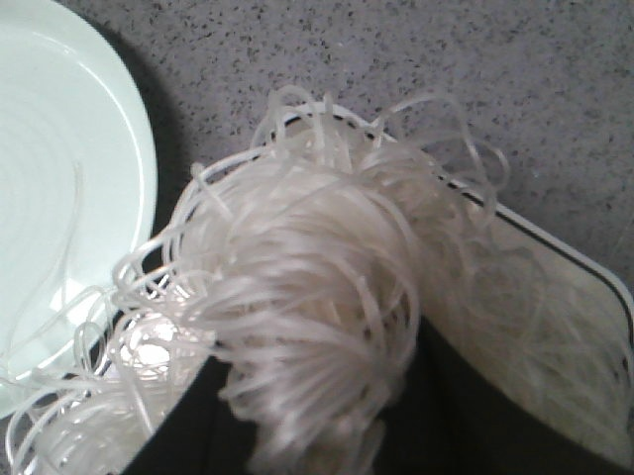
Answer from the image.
Query: distance camera the point at <232, 416>
Report lengths in cm. A rough figure will do. Leave out the unit.
Result: 9
Query: Work out how far the point at <498, 405> is from the camera's viewpoint. Report lengths in cm. A rough figure will do. Leave out the unit.
Result: 8
Query: The point at <232, 416> and the point at <92, 373>: distance? Report lengths in cm. A rough figure will do. Leave out the unit.
Result: 11
Query: What's the depth of the point at <481, 200> in this frame? Report lengths in cm. A rough figure will do. Leave out the unit.
Result: 18
Query: I need to know: is the point at <130, 102> over 42cm from the camera?
Result: No.
Query: closer to camera: the point at <381, 255> or the point at <92, 373>?
Result: point at <381, 255>
Query: distance from camera to the point at <181, 73>? Report lengths in cm. A rough figure will do. Leave out the unit.
Result: 21
